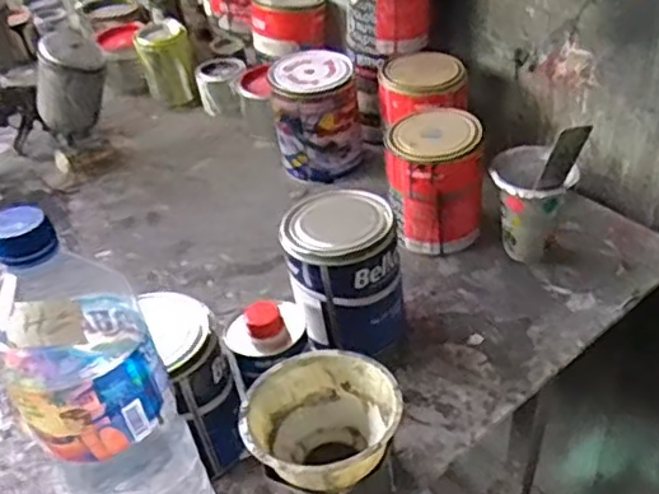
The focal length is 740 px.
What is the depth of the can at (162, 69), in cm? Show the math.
Opposite edges: (157, 21), (186, 108)
Physical size ≈ 13.8 cm
Apparent size = sqrt((186 - 157)^2 + (108 - 21)^2) = 92 px
Depth = focal length * physical size / apparent size = 740 * 13.8 / 92 = 111.0 cm
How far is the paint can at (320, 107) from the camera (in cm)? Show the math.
Opposite edges: (307, 49), (327, 182)
Physical size ≈ 17.4 cm
Apparent size = sqrt((327 - 307)^2 + (182 - 49)^2) = 134 px
Depth = focal length * physical size / apparent size = 740 * 17.4 / 134 = 96.1 cm
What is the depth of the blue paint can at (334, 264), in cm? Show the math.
Opposite edges: (341, 189), (341, 350)
Physical size ≈ 15.9 cm
Apparent size = 350 - 189 = 161 px
Depth = focal length * physical size / apparent size = 740 * 15.9 / 161 = 73.1 cm
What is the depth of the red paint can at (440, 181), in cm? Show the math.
Opposite edges: (433, 108), (433, 255)
Physical size ≈ 16.9 cm
Apparent size = 255 - 108 = 147 px
Depth = focal length * physical size / apparent size = 740 * 16.9 / 147 = 85.1 cm
